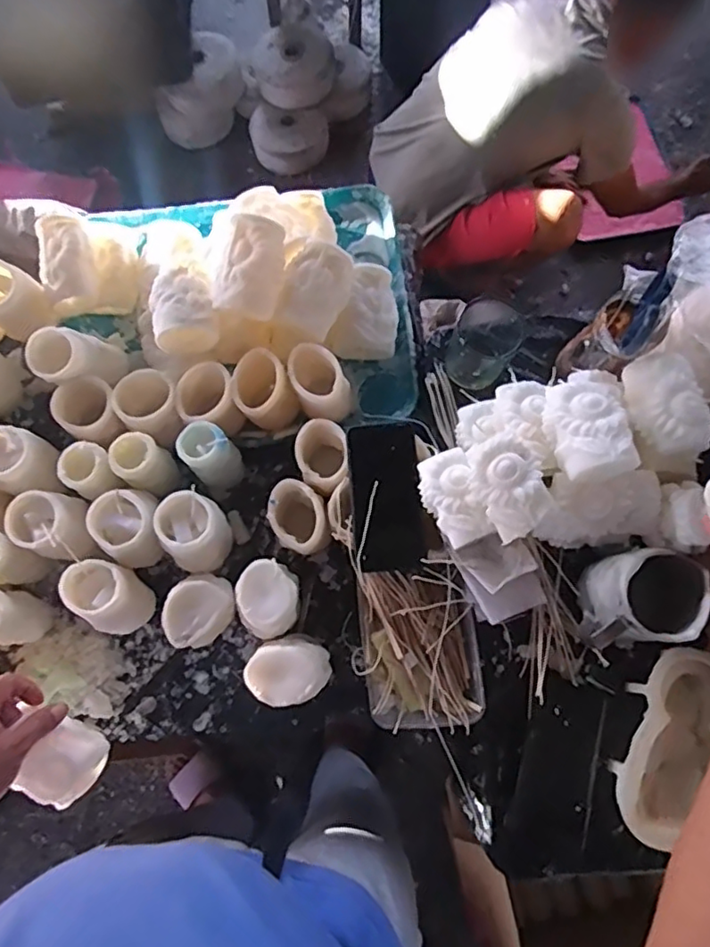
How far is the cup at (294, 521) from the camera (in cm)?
67.7
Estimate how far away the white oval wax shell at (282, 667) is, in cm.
62.0
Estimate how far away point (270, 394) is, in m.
0.67
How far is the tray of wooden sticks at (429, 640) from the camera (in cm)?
62.0
